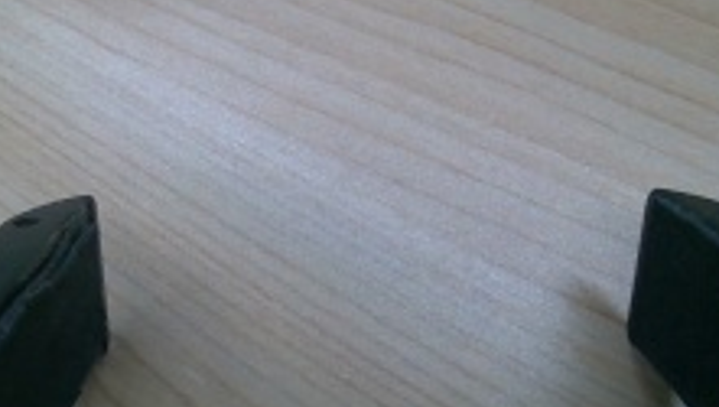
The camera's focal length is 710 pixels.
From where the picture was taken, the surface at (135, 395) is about 3.9 in away.
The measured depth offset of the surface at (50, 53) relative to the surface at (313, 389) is 0.9 in.
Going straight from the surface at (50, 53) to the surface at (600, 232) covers 3.9 in.
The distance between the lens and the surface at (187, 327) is 4.1 in.
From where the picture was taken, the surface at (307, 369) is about 4.0 in away.
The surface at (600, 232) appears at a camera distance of 4.5 in.
